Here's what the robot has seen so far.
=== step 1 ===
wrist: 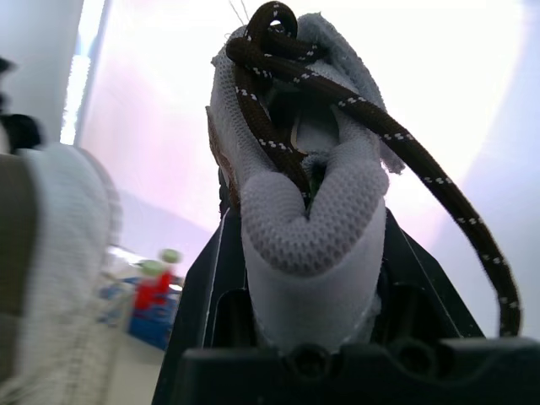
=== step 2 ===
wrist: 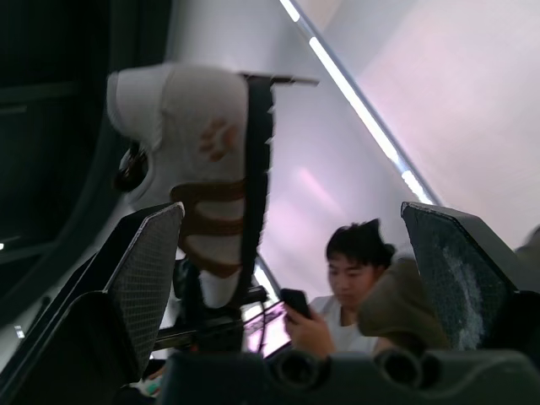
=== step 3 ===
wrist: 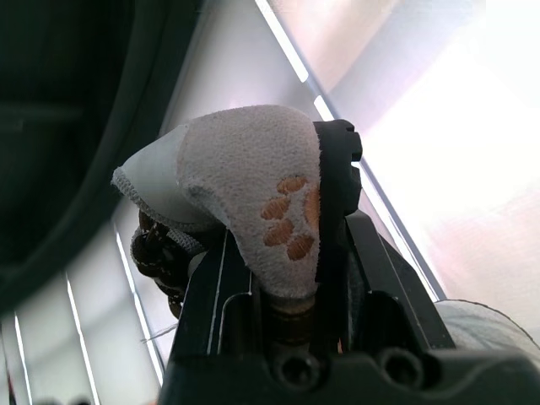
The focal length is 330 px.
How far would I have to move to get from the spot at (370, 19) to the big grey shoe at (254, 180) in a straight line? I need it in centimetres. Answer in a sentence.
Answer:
The segment joining the spot at (370, 19) and the big grey shoe at (254, 180) has a length of 113.3 cm.
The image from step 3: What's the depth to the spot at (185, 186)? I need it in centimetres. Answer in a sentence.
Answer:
The distance between the lens and the spot at (185, 186) is 6.7 cm.
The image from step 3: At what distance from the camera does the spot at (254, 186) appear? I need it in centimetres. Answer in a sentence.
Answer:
Relative to the camera, the spot at (254, 186) sits at a depth of 6.4 cm.
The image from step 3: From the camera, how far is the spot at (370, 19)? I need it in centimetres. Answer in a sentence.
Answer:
The depth of the spot at (370, 19) is 100.0 cm.
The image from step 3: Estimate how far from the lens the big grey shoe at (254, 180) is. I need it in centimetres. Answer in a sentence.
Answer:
The big grey shoe at (254, 180) lies at roughly 6.5 cm from the camera.
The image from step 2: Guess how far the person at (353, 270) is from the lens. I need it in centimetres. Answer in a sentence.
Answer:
The person at (353, 270) has a depth from the camera of 89.7 cm.
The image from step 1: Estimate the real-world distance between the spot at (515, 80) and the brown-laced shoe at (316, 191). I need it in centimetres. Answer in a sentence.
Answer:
The brown-laced shoe at (316, 191) lies at a distance from the spot at (515, 80) of about 84.0 cm.
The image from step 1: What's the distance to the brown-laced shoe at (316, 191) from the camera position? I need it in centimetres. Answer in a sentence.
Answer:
The brown-laced shoe at (316, 191) lies at roughly 6.6 cm from the camera.
